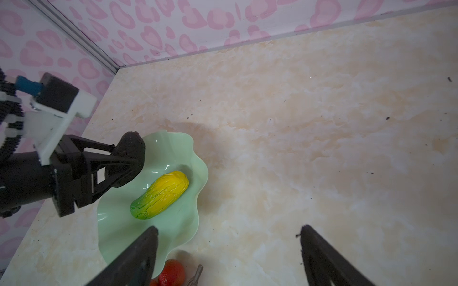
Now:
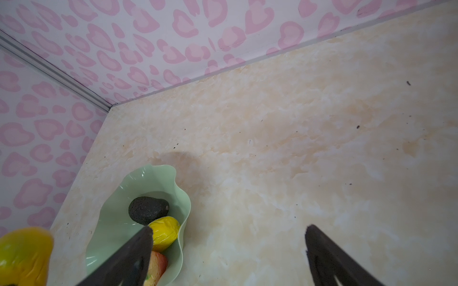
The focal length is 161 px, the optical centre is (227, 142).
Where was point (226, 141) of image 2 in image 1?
[244, 117]
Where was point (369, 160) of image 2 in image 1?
[395, 152]
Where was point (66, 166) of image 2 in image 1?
[71, 124]
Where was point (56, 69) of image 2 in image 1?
[63, 17]
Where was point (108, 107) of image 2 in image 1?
[115, 68]
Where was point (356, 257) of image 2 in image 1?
[368, 240]
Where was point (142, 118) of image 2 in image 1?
[153, 83]
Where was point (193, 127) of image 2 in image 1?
[209, 99]
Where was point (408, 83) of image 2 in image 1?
[449, 79]
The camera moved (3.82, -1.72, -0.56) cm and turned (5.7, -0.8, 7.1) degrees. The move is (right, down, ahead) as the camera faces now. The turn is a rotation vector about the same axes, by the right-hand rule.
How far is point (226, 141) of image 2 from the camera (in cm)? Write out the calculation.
Match in image 1: (244, 117)
Lens distortion: small
With the camera's turn undone = (244, 117) rotated by (-5.7, 0.8, -7.1) degrees = (244, 131)
Parallax in x = 244 - 226 = 18 px
Pixels from centre = 244 - 227 = 17 px
Depth = (focal length * move right - pixels from centre * move ahead) / parallax = (161 * 3.82 - 17 * (-0.56)) / 18 = (615.02 - (-9.52)) / 18 = 624.54 / 18 = 34.7 cm
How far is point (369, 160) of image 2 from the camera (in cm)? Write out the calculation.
Match in image 1: (395, 152)
Lens distortion: small
With the camera's turn undone = (395, 152) rotated by (-5.7, 0.8, -7.1) degrees = (402, 147)
Parallax in x = 402 - 369 = 33 px
Pixels from centre = 402 - 227 = 175 px
Depth = (focal length * move right - pixels from centre * move ahead) / parallax = (161 * 3.82 - 175 * (-0.56)) / 33 = (615.02 - (-98)) / 33 = 713.02 / 33 = 21.6 cm
